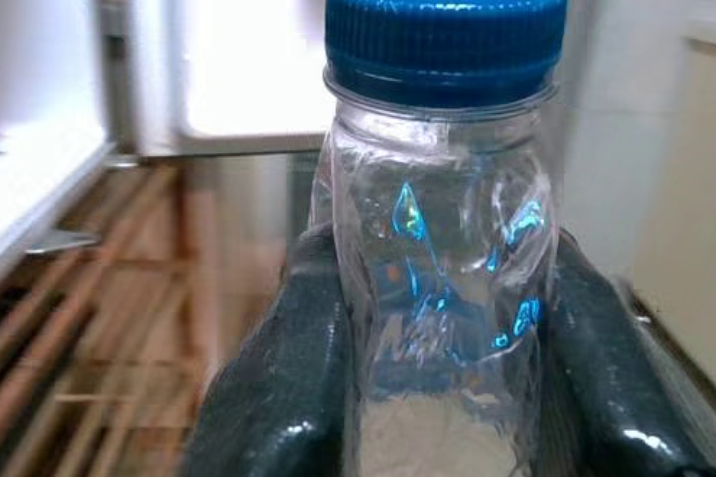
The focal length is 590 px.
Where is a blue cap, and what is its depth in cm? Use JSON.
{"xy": [446, 15], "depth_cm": 6.2}
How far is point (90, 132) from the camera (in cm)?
61.3
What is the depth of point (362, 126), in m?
0.073
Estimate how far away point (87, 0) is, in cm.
57.4
